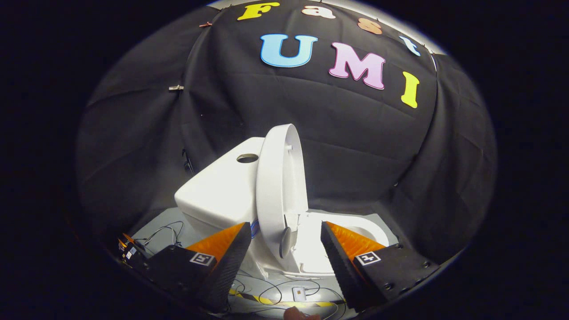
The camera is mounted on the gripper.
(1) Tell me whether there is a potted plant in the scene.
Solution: No, there is no potted plant in the scene.
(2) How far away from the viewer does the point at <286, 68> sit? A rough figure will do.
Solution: Roughly 63 centimetres.
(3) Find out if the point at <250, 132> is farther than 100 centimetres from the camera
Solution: No.
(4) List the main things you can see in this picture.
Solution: A white toilet, two orange and black gripper fingers with square markers, black curtains, colourful letters and some cables are in view.
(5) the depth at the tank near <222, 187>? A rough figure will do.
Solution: Roughly 21 centimetres.
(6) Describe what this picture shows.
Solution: A wide-angle view shows a gripper's two orange and black fingers in front of a white toilet, with a black curtain behind it decorated with colourful letters.
